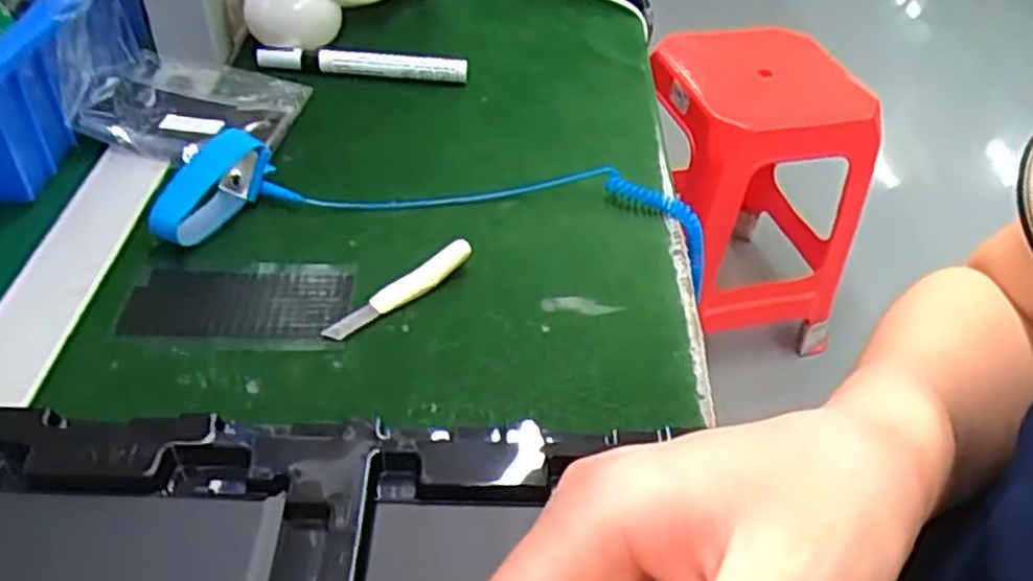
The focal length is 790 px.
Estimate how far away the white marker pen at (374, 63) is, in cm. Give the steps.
Edges: (256, 56), (468, 72)
Physical size across the line of sight: about 14.5 cm
Size in the image = sqrt((468 - 256)^2 + (72 - 56)^2) = 213 px
Distance from the camera = focal length * physical size / size in the image = 790 * 14.5 / 213 = 53.8 cm
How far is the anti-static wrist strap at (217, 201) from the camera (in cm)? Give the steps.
Edges: (170, 180), (705, 240)
Physical size across the line of sight: about 29.5 cm
Size in the image = sqrt((705 - 170)^2 + (240 - 180)^2) = 538 px
Distance from the camera = focal length * physical size / size in the image = 790 * 29.5 / 538 = 43.3 cm
